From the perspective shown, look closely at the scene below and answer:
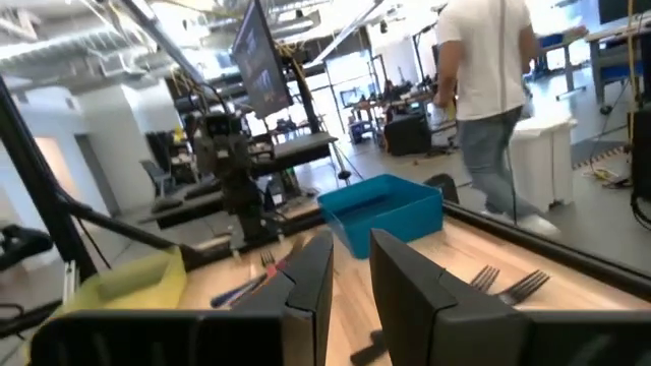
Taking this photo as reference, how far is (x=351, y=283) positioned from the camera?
1.635 feet

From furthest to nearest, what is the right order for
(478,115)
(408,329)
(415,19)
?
(415,19), (478,115), (408,329)

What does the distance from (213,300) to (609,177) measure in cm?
300.9

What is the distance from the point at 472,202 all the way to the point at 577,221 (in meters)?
0.79

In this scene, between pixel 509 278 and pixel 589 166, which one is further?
pixel 589 166

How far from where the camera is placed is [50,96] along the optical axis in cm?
459.0

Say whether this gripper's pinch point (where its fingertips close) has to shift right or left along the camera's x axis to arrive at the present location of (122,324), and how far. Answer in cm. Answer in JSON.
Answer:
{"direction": "left", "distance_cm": 3.2}

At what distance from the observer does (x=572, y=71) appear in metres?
4.59

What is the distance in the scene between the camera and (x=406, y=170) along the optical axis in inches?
161.02

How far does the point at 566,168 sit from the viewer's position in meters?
2.25

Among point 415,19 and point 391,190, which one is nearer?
point 391,190

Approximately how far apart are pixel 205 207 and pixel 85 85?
5.10m

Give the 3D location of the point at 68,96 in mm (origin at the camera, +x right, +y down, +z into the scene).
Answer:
(-3797, -1342, 4860)

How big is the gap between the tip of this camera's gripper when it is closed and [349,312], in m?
0.35

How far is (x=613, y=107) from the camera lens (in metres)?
3.87

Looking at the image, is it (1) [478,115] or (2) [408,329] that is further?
(1) [478,115]

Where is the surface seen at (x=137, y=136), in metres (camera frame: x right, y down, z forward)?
(-2.914, -0.774, 5.143)

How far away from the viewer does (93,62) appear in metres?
4.70

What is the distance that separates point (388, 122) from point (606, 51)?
260.0 cm

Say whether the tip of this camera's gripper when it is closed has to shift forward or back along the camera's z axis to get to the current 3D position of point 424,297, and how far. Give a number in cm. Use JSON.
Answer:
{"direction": "back", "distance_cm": 4.1}

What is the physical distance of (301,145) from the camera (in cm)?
122.0

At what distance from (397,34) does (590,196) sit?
3.88m

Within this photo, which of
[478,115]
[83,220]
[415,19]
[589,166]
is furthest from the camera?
[415,19]

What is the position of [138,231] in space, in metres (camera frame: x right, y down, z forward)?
(-0.395, 0.097, 0.702)

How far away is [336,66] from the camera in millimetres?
5233

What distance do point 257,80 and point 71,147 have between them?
479.0 centimetres

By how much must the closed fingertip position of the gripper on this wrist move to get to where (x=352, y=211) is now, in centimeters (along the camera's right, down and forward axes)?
(5.9, 4.4, 67.9)
